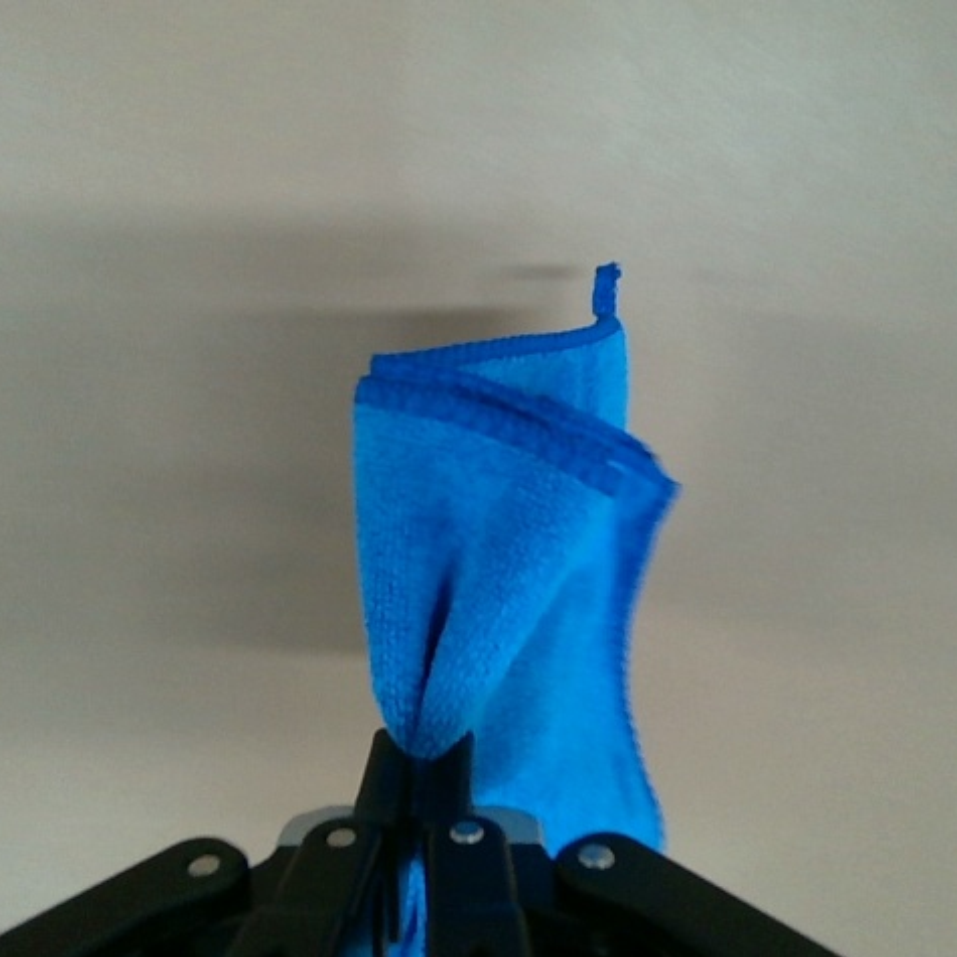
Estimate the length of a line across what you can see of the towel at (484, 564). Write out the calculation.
Real span ≈ 5.5 cm
Edge pixels: (361, 571), (646, 555)
Span in the image = √((646 - 361)² + (571 - 555)²) = 285 px
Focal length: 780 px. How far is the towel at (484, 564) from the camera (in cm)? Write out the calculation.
Depth = focal length × real span / span in the image = 780 × 5.5 / 285 = 15.1 cm
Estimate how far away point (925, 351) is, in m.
0.34
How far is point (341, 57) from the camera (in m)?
0.30
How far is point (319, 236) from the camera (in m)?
0.33
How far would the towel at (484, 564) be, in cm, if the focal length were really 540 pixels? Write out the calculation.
Depth = focal length × real span / span in the image = 540 × 5.5 / 285 = 10.4 cm
